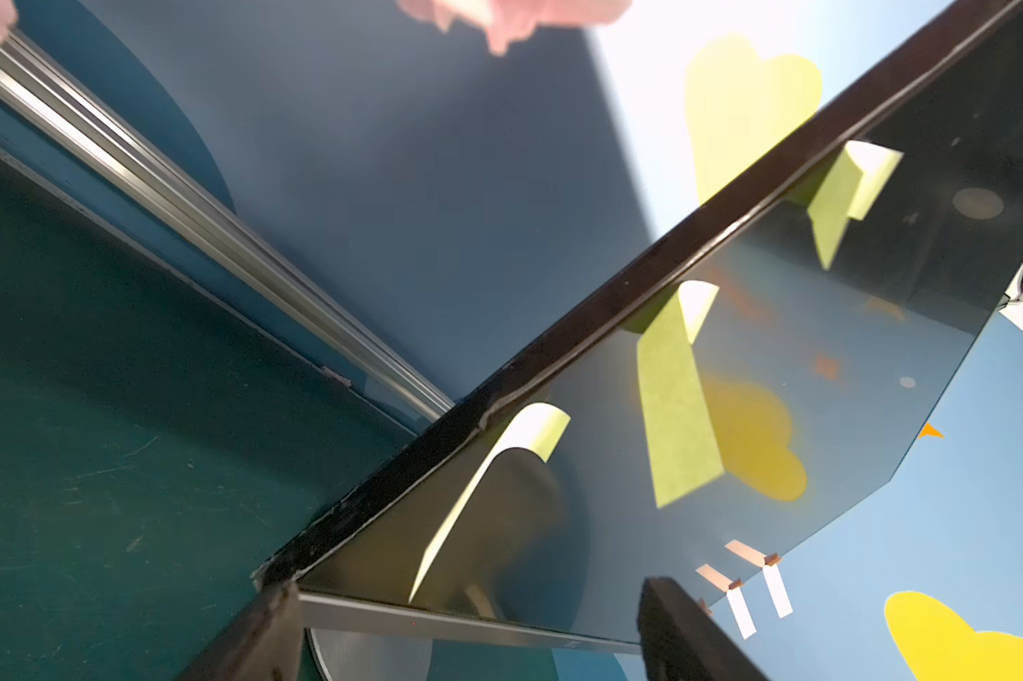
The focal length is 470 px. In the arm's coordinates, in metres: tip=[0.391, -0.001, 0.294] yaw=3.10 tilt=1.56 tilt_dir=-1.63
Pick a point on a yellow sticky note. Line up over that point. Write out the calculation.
Yellow sticky note: pixel (865, 163)
Spot straight below the gripper: below the picture
Error right in the picture ≈ 0.008 m
Error up in the picture ≈ 0.082 m
Picture right, in the arm's axes = (cos(yaw), sin(yaw)) = (cos(3.10), sin(3.10)) = (-0.999, 0.042)
Picture up, in the arm's axes = (-sin(yaw), cos(yaw)) = (-0.042, -0.999)
Move = error right · picture right + error up · picture up = 0.008 · (-0.999, 0.042) + 0.082 · (-0.042, -0.999) = (-0.011, -0.082) m
Target = tip + move = (0.391, -0.001) + (-0.011, -0.082) = (0.380, -0.083) m
Distance to move = √((-0.011)² + (-0.082)²) = 0.083 m
Already lined up (within 0.02 m)? 0.083 ≥ 0.02, so no
